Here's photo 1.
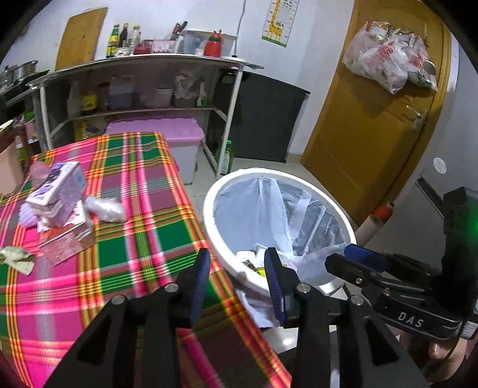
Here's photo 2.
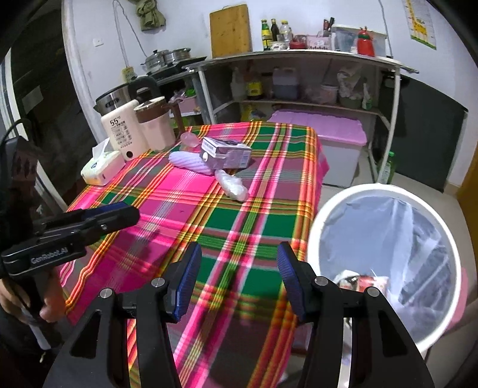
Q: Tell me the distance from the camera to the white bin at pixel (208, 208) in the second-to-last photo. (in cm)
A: 23.4 cm, roughly.
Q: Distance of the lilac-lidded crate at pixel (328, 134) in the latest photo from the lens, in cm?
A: Roughly 74.1 cm.
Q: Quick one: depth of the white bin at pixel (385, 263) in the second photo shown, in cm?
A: Around 24.0 cm.
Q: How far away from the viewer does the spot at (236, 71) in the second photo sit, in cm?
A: Somewhere near 98.2 cm.
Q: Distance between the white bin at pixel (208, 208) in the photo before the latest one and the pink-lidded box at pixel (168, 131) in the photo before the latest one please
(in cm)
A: About 77.1 cm, straight-line.
